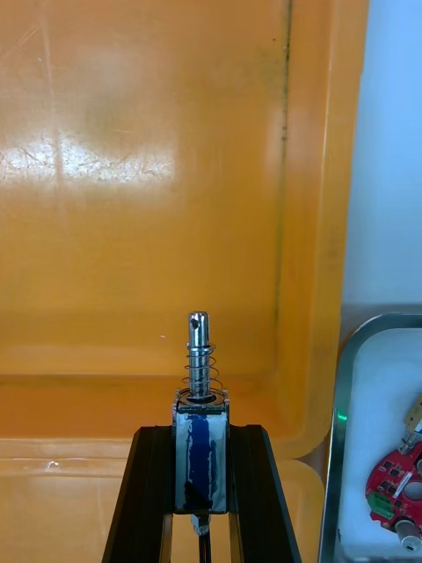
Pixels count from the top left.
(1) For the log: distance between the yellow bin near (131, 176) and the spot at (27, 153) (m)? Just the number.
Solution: 0.072
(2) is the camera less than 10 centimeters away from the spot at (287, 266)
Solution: no
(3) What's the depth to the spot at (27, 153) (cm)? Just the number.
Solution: 23.3
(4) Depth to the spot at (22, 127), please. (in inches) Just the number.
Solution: 9.0
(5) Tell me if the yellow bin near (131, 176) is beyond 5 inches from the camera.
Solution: yes
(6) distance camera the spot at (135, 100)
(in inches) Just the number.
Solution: 8.8
